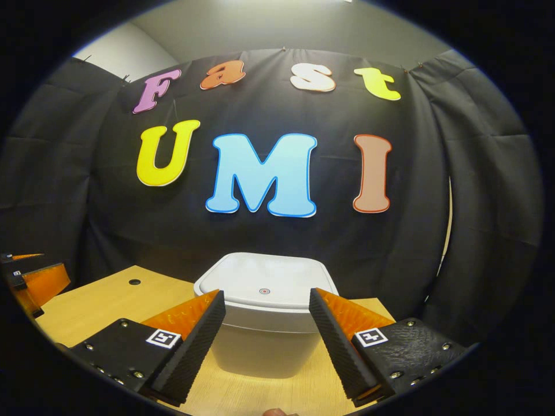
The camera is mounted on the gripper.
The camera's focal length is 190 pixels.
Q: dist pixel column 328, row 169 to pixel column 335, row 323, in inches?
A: 21.0
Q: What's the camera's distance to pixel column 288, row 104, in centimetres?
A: 57.1
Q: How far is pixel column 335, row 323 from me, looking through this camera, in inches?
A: 3.4
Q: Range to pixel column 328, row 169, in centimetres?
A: 55.5
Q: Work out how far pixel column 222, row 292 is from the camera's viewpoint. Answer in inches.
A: 5.4
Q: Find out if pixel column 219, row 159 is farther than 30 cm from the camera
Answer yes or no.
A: Yes.
